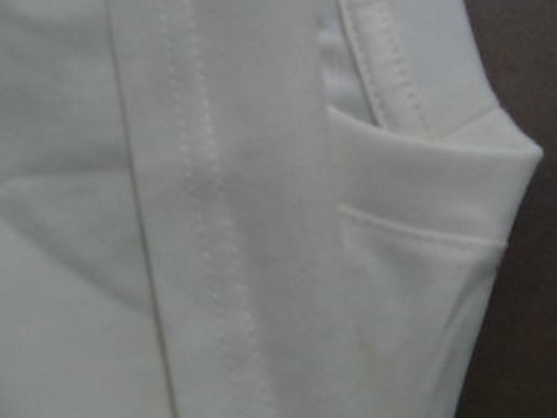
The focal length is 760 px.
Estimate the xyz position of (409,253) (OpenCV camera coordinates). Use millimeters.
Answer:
(30, 10, 171)

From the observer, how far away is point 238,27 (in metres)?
0.18

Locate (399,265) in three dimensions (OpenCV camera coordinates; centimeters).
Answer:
(2.7, 1.3, 17.1)

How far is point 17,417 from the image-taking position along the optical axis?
0.17 metres

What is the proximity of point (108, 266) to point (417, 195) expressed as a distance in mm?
72

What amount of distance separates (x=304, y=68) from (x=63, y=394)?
0.299 ft

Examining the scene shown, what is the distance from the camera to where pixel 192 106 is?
0.578 feet

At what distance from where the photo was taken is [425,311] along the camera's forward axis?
0.558 ft

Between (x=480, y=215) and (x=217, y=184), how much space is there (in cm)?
6.0

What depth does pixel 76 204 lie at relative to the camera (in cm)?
17.6

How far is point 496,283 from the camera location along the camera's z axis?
0.17 meters

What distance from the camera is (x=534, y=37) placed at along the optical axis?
17.6cm

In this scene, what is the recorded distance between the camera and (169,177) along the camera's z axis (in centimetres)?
17.5

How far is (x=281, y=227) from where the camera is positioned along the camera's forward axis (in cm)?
17.3

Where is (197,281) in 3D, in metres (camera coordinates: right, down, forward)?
(-0.018, 0.016, 0.173)

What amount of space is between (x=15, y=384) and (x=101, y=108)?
0.213ft

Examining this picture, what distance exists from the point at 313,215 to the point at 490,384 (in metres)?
0.06
